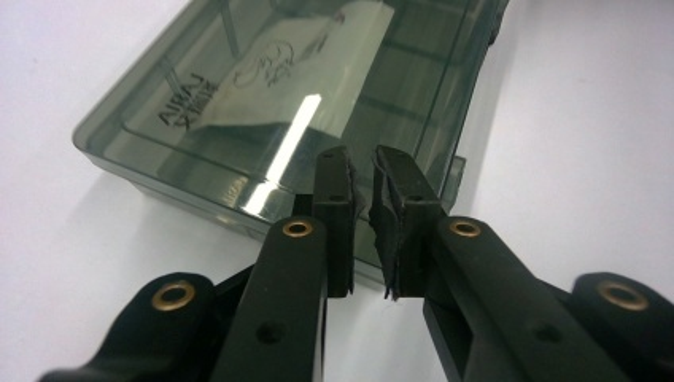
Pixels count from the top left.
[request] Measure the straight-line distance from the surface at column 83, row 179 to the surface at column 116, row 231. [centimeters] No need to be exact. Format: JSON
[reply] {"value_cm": 4}
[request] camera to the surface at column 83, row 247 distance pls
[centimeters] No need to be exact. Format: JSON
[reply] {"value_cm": 16}
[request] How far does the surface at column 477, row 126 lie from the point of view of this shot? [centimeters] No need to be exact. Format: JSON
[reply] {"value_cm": 19}
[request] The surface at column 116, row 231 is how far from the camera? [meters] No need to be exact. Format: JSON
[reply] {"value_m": 0.16}
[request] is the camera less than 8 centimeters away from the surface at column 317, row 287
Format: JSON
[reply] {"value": true}
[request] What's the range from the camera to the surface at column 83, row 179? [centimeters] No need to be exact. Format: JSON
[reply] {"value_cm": 17}
